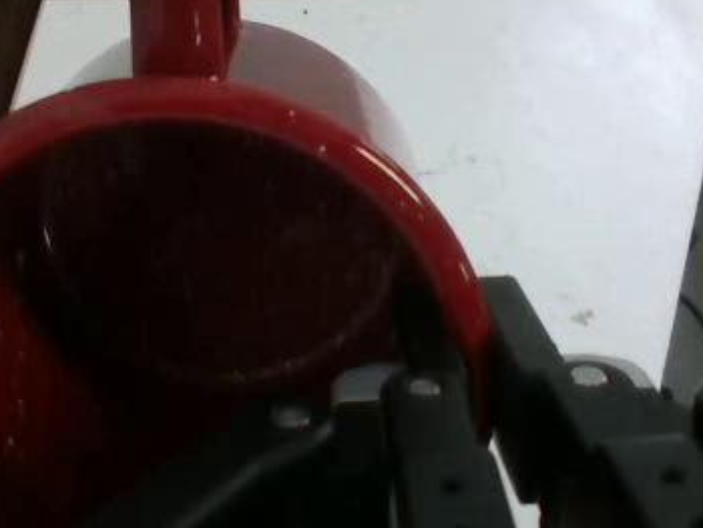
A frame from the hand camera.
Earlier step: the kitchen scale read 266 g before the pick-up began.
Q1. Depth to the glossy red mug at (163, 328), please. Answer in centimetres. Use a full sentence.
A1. The glossy red mug at (163, 328) appears at a camera distance of 24.5 cm.

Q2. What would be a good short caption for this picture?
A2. A robot gripper closes around the rim of a mug on a white surface.

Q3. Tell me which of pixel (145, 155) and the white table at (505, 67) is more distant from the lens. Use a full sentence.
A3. Measured from the camera, the farther of pixel (145, 155) and the white table at (505, 67) is the white table at (505, 67).

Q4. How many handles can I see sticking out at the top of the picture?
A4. There is one handle visible.

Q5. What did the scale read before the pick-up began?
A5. 266 g

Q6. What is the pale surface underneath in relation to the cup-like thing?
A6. The white tabletop is under the red mug.

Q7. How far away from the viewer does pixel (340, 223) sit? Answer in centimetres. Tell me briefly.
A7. The z-distance from the camera to pixel (340, 223) is 23.4 cm.

